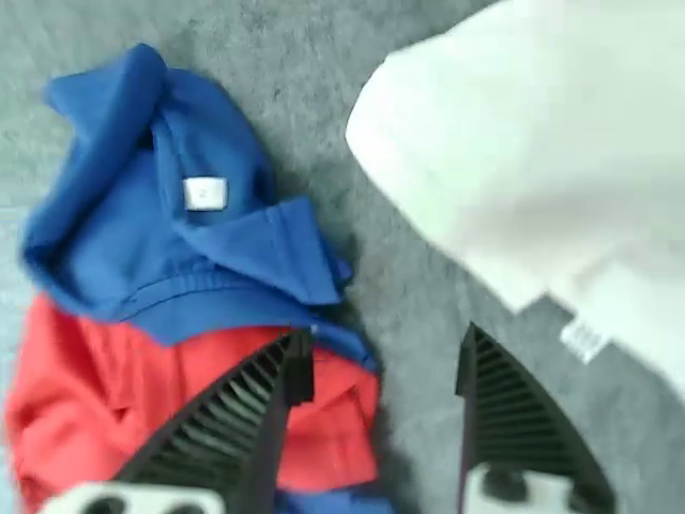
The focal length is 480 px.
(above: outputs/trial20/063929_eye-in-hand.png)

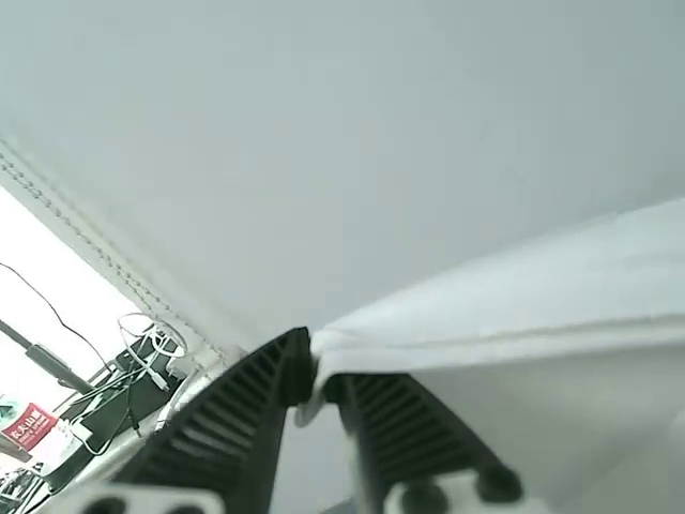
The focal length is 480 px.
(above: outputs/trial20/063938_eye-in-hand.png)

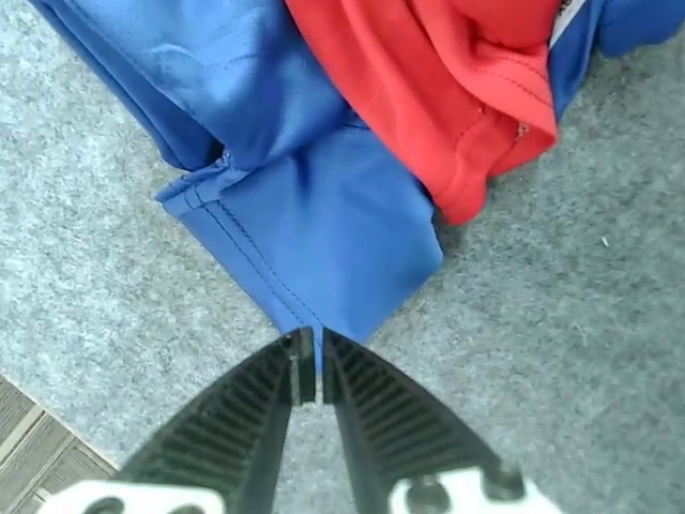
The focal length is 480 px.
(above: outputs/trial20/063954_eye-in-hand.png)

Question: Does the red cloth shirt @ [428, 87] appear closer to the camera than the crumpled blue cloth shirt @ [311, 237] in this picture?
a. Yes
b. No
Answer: a. Yes

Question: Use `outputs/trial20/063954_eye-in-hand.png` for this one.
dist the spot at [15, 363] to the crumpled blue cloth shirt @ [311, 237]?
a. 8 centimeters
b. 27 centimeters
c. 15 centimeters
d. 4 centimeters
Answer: c. 15 centimeters

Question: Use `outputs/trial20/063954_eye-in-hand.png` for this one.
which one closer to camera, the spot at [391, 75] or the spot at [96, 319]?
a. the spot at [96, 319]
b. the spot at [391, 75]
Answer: b. the spot at [391, 75]

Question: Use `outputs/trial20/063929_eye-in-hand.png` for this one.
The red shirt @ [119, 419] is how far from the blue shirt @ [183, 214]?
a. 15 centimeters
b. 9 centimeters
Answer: b. 9 centimeters

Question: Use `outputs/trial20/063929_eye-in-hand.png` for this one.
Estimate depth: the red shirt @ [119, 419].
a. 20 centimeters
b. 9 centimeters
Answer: a. 20 centimeters

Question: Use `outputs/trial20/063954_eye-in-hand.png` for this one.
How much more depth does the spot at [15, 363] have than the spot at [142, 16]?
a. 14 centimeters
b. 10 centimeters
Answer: b. 10 centimeters

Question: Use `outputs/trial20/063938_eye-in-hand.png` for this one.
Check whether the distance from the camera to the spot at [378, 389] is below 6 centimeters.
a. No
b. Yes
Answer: a. No

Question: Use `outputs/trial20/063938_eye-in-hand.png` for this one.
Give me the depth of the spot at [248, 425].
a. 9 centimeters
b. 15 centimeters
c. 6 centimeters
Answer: a. 9 centimeters

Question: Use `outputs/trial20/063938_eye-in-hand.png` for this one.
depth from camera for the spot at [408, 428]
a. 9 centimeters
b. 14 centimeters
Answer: a. 9 centimeters

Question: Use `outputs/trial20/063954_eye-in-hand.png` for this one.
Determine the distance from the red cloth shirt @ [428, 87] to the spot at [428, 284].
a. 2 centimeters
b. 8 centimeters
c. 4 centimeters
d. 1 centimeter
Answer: b. 8 centimeters

